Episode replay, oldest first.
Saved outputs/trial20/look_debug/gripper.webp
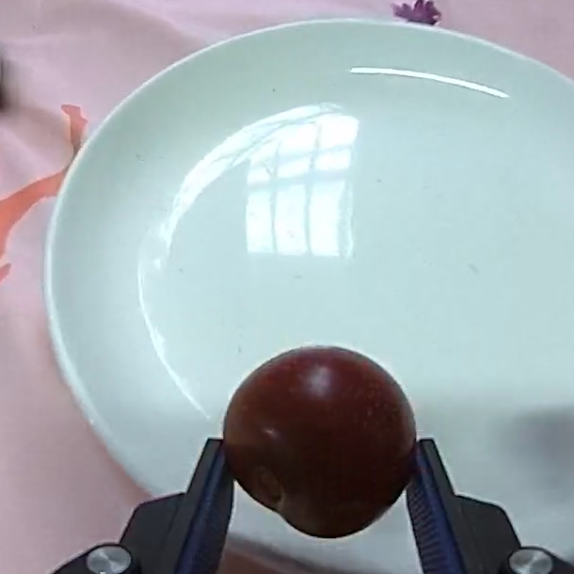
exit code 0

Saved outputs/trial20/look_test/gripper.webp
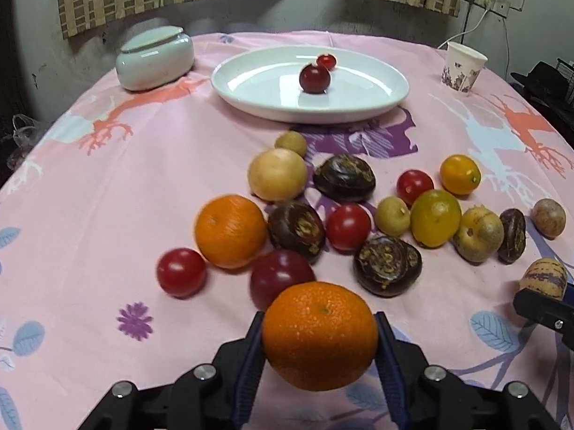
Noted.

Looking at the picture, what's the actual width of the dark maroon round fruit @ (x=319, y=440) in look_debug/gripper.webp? 39 mm
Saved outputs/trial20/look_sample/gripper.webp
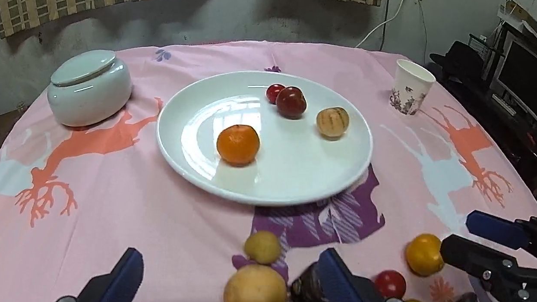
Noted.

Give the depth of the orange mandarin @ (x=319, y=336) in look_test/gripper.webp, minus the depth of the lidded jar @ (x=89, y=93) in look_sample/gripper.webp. -221 mm
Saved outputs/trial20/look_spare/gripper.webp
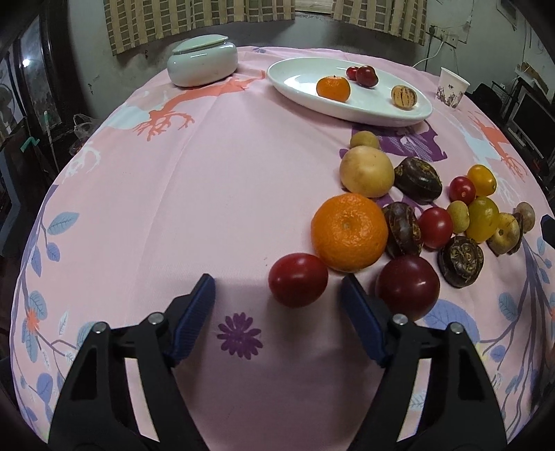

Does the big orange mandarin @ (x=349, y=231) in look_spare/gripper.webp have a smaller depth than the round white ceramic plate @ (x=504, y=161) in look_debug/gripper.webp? yes
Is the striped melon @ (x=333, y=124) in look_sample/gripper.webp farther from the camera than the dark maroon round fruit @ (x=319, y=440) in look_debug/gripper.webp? yes
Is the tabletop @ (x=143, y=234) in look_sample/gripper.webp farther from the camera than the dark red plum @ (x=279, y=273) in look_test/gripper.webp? yes
